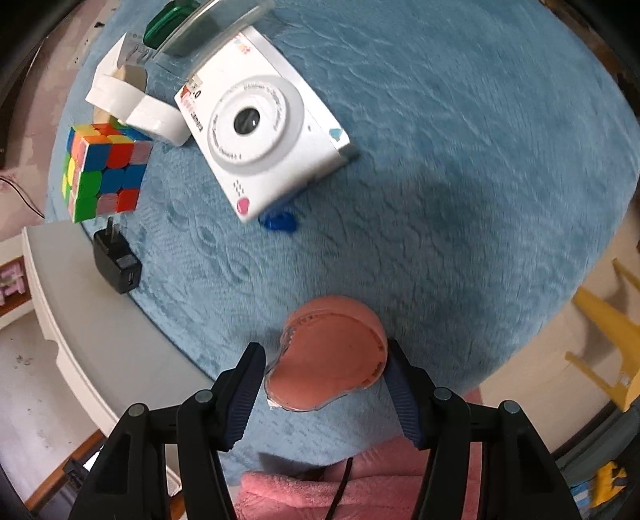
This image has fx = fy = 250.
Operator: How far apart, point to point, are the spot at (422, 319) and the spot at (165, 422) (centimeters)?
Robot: 11.6cm
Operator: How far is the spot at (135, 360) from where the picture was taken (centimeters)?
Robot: 13.7cm
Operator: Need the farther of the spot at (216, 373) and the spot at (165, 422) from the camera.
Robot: the spot at (216, 373)
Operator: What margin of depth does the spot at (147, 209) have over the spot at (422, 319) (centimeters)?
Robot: 2.7cm
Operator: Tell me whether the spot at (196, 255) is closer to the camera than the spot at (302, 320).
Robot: no
